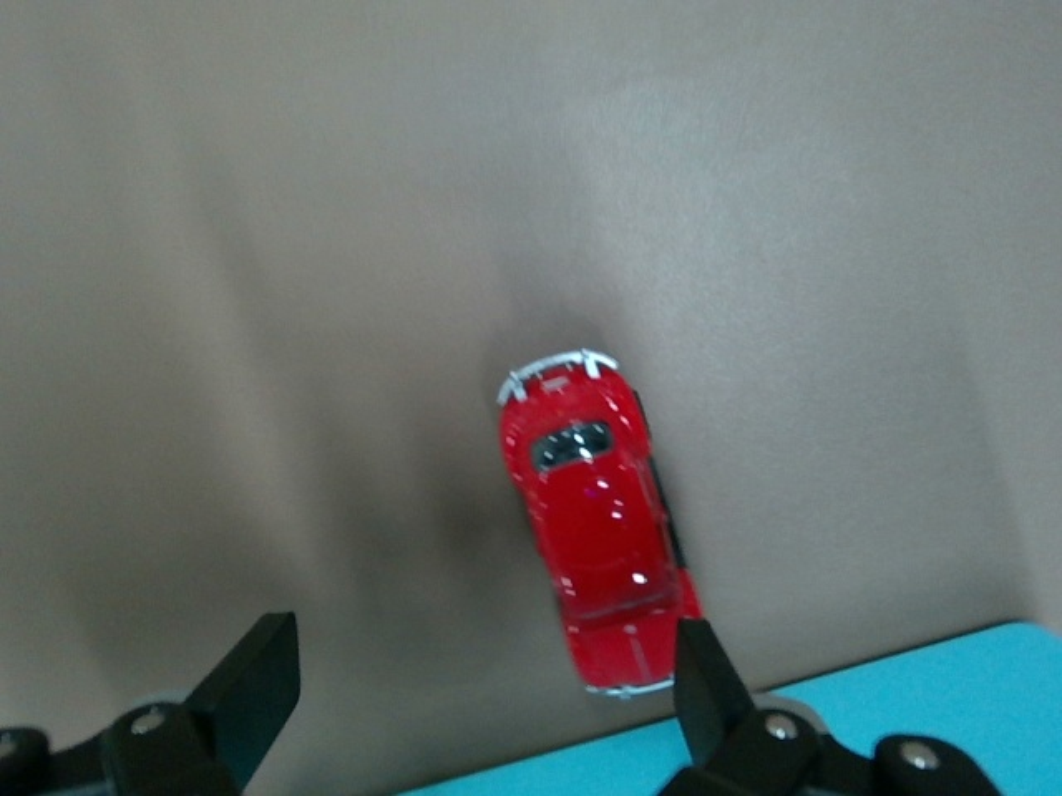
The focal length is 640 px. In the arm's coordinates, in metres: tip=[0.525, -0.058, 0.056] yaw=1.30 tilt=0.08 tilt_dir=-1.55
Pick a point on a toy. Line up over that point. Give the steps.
Toy: pixel (576, 448)
Going straight down, the gripper lands at: (516, 548)
Gap right in the picture ≈ 0.022 m
Gap up in the picture ≈ 0.044 m
Picture right, in the arm's axes = (cos(yaw), sin(yaw)) = (cos(1.30), sin(1.30)) = (0.267, 0.964)
Picture up, in the arm's axes = (-sin(yaw), cos(yaw)) = (-0.964, 0.267)
Move = gap right * picture right + gap up * picture up = 0.022 * (0.267, 0.964) + 0.044 * (-0.964, 0.267) = (-0.037, 0.033) m
Target = tip + move = (0.525, -0.058) + (-0.037, 0.033) = (0.488, -0.025) m
Distance to move = sqrt((-0.037)^2 + 0.033^2) = 0.050 m
Lined up already (within 0.02 m)? 0.050 >= 0.02, so no
